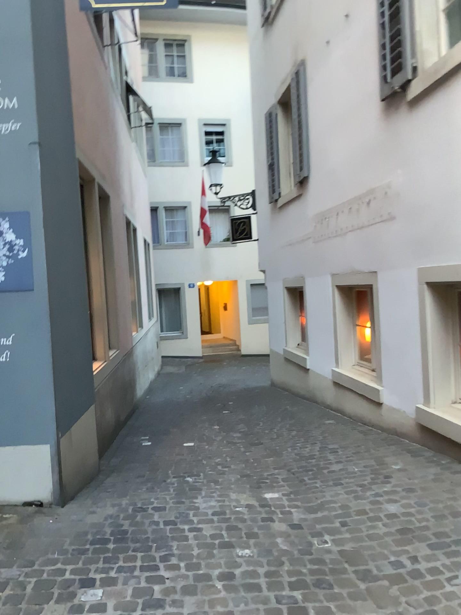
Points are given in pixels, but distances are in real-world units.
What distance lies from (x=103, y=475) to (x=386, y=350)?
2.82 metres

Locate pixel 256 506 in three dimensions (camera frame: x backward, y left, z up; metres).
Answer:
(-3.22, -0.17, -1.30)

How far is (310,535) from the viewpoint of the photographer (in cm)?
280

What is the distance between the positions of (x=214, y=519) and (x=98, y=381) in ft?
6.81

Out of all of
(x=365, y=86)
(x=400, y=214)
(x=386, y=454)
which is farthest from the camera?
(x=365, y=86)

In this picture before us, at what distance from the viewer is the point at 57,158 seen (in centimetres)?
364

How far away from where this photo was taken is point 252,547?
2664 mm

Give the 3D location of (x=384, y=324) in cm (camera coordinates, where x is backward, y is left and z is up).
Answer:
(-496, -151, -23)

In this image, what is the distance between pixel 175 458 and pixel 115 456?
572 mm

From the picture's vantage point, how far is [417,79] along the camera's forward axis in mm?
3963

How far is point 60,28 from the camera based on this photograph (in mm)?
3865

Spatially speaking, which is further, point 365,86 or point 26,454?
point 365,86

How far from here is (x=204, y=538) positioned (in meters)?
2.77

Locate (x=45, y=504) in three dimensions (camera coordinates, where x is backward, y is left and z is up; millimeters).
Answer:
(-3211, 1159, -1284)

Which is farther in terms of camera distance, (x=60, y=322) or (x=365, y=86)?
(x=365, y=86)

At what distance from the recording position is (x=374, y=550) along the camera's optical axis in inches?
103

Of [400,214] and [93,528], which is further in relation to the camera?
[400,214]

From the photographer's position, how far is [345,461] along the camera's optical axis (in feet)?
13.4

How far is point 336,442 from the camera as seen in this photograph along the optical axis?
4.73 meters

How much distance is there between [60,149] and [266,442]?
3199 millimetres

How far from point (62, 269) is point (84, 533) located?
173 cm

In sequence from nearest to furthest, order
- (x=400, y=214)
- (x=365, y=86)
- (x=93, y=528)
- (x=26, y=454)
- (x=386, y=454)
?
(x=93, y=528), (x=26, y=454), (x=386, y=454), (x=400, y=214), (x=365, y=86)

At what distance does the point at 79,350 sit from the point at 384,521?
95.0 inches
